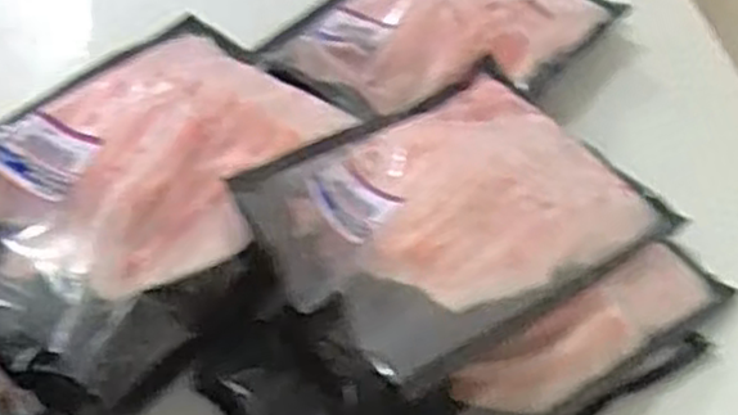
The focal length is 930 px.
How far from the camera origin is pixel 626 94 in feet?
2.57

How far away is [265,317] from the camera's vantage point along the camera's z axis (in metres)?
0.53

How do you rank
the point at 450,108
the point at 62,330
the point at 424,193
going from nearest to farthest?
the point at 62,330, the point at 424,193, the point at 450,108

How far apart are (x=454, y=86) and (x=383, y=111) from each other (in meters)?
0.06

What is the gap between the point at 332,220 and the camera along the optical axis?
568 millimetres

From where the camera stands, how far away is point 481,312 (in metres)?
0.52

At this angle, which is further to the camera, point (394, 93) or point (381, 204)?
point (394, 93)

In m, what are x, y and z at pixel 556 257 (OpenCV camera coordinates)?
(0.114, 0.031, 0.572)

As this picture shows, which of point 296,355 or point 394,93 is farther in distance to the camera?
point 394,93

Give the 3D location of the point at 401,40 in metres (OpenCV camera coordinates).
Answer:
(0.025, -0.126, 0.703)

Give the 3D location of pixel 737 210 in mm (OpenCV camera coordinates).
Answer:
(283, 2, 720)

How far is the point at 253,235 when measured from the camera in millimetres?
531

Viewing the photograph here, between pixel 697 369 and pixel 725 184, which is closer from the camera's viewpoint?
pixel 697 369

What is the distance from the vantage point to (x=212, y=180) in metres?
0.55

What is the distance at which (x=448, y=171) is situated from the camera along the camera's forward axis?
0.59 meters

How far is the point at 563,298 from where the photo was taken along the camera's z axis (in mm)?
564

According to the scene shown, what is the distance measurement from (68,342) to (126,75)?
17.9 centimetres

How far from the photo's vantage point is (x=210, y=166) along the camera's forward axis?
55.5cm

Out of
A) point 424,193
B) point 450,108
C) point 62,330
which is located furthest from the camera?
point 450,108

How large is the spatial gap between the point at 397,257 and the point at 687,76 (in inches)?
15.68

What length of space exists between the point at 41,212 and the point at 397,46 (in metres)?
0.29

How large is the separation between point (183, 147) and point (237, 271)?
0.09 metres

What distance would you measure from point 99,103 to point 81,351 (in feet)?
0.53
